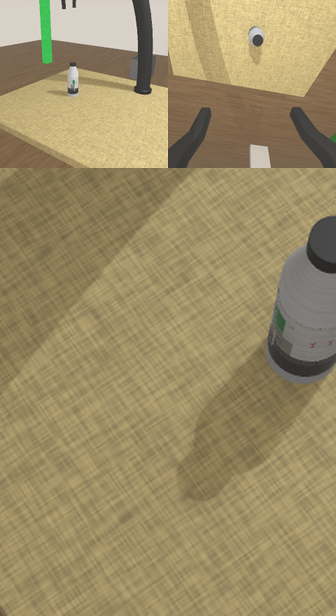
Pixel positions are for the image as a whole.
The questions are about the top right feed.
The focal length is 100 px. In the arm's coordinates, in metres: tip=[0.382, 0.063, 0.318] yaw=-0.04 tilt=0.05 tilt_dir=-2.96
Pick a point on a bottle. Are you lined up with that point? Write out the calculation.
Bottle: at (256, 38)
Where the gripper would land: (248, 40)
Gap right in the image ≈ 0.021 m
Gap up in the image ≈ 0.037 m
Image right, in the arm's axes = (cos(yaw), sin(yaw)) = (cos(-0.04), sin(-0.04)) = (0.999, -0.040)
Image up, in the arm's axes = (-sin(yaw), cos(yaw)) = (0.040, 0.999)
Move = gap right * image right + gap up * image up = 0.021 * (0.999, -0.040) + 0.037 * (0.040, 0.999) = (0.022, 0.036) m
Goal = tip + move = (0.382, 0.063) + (0.022, 0.036) = (0.404, 0.099) m
Distance to move = sqrt(0.022^2 + 0.036^2) = 0.042 m
Lined up (within 0.02 m)? 0.042 >= 0.02, so no
